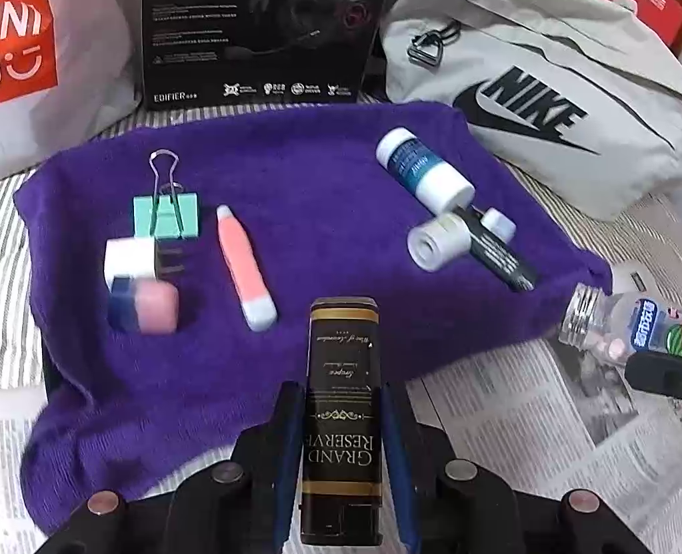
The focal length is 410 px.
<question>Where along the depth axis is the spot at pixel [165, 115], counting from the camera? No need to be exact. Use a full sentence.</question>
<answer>The estimated depth of the spot at pixel [165, 115] from the camera is 13in.</answer>
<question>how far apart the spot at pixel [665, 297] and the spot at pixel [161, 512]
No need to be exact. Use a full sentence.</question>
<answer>The distance separating the spot at pixel [665, 297] and the spot at pixel [161, 512] is roughly 17in.</answer>
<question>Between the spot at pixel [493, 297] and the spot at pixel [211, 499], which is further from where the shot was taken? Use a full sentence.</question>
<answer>For the spot at pixel [211, 499] versus the spot at pixel [493, 297], the deeper object is the spot at pixel [493, 297].</answer>
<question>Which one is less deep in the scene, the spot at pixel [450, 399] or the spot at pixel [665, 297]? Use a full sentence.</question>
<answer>Of the spot at pixel [450, 399] and the spot at pixel [665, 297], the camera is closer to the spot at pixel [450, 399].</answer>
